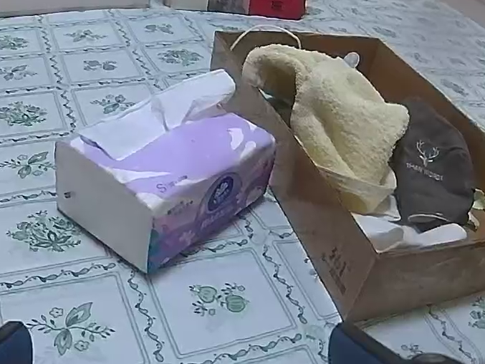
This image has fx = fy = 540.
Q: If this photo were flipped horizontally, which side would the yellow towel at <339, 120> be on, right or left?
A: Left.
Q: If a box is put right beside the dark grey mask on its right-hand side in the picture, is it horizontally closer to the purple tissue pack than the dark grey mask is?
A: No.
Q: Suppose the picture is spun 180°: on which side of the purple tissue pack does the dark grey mask land, left or right?
A: Left.
